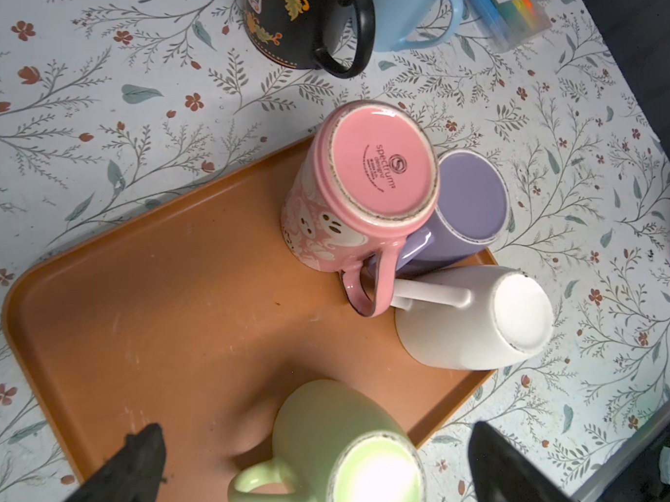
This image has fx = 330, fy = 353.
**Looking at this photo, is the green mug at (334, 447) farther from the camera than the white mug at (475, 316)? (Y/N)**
N

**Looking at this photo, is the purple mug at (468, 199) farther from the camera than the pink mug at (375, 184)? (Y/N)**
Y

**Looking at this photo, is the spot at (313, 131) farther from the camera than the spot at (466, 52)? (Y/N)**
N

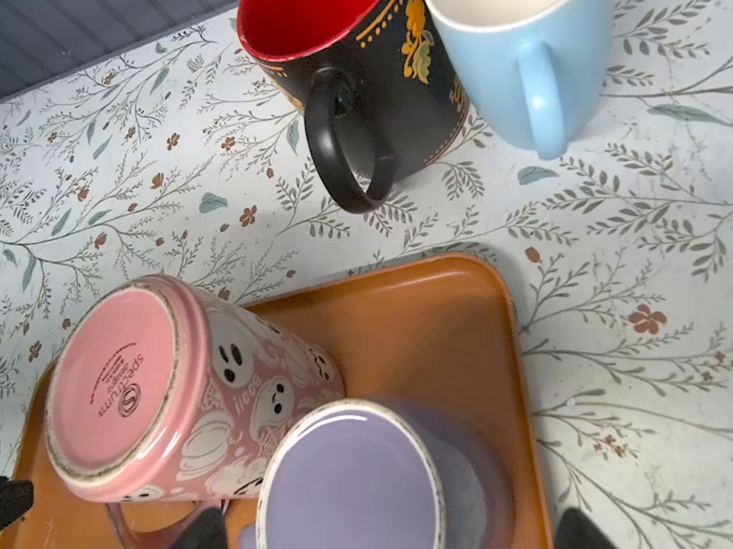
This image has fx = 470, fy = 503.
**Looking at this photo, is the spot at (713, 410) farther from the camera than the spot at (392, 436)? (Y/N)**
Y

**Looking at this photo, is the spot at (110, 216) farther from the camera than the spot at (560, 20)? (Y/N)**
Y

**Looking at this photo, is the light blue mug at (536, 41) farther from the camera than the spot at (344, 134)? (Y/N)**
N

